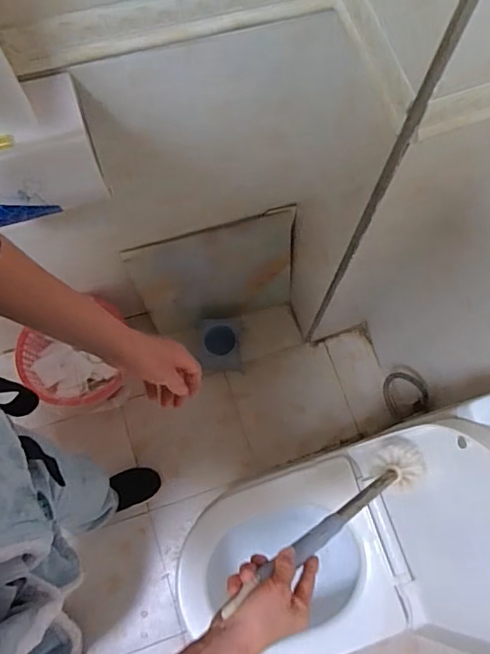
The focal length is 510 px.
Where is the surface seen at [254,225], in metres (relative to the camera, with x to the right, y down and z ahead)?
(0.024, -0.230, 1.157)

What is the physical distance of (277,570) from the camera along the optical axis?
0.490 m

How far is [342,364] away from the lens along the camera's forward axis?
1.447 meters

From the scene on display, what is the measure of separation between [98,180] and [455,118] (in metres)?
0.458

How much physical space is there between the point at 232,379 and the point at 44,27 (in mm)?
1009

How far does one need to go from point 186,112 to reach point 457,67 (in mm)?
431

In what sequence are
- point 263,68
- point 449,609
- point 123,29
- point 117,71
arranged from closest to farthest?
1. point 123,29
2. point 117,71
3. point 263,68
4. point 449,609

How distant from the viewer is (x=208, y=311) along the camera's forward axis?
55.36 inches

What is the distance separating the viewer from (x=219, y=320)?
137.4 cm

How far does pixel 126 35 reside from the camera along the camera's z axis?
2.073 feet

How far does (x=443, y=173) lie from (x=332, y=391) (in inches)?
29.44

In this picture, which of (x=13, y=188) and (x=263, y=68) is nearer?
(x=13, y=188)

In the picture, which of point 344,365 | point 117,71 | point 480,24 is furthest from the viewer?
point 344,365

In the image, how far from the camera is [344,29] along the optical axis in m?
0.724

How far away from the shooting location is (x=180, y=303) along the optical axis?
1334 mm

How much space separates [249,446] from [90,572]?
1.701 ft

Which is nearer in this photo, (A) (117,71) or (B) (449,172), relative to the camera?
(A) (117,71)

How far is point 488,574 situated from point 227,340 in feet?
2.602

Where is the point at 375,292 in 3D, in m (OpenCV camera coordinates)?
(0.284, -0.073, 1.091)

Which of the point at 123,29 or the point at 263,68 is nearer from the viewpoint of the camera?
the point at 123,29

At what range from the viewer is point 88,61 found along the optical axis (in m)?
0.652

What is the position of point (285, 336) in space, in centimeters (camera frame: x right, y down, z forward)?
(12.1, 3.0, 147.6)

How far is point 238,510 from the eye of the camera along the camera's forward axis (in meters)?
0.962
